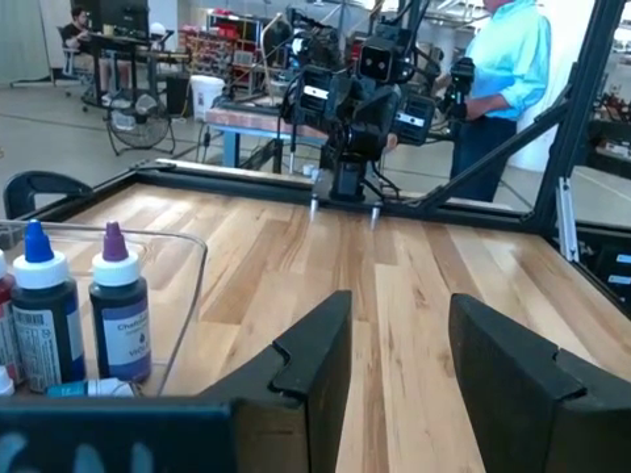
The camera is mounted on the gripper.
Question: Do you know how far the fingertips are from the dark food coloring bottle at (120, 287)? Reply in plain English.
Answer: Estimated at 0.246 m.

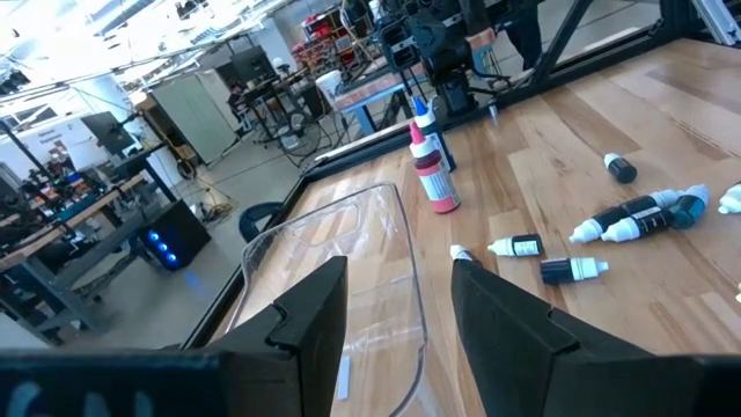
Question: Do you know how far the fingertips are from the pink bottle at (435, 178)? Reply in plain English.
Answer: Estimated at 0.377 m.

